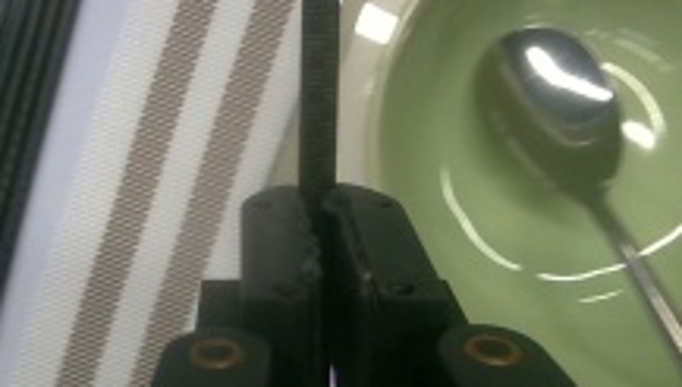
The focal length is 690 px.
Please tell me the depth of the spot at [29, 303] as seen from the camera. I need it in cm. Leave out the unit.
20.7
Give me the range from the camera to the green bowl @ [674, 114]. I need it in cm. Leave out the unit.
20.5
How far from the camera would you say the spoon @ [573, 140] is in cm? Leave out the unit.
18.6
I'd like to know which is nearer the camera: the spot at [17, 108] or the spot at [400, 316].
spot at [400, 316]
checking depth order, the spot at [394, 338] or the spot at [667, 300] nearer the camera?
spot at [394, 338]
